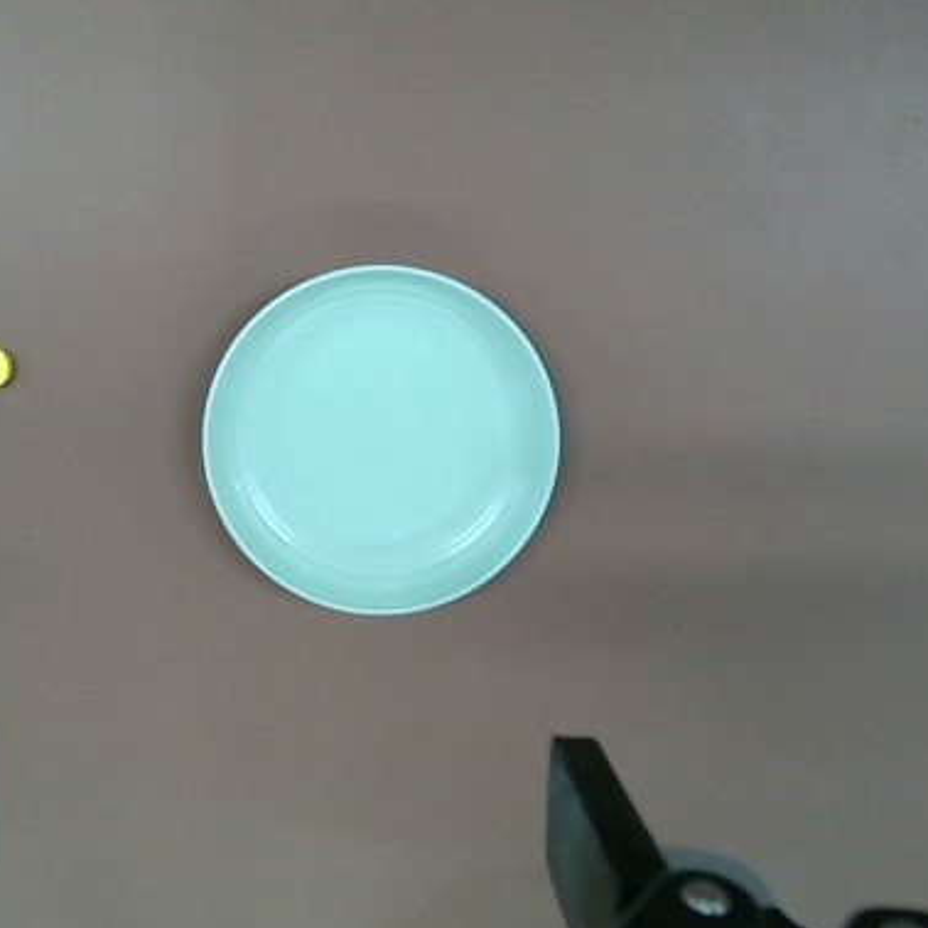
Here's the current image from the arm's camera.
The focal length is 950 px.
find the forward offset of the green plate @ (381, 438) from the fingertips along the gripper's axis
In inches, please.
15.2 inches

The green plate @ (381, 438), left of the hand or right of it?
Right

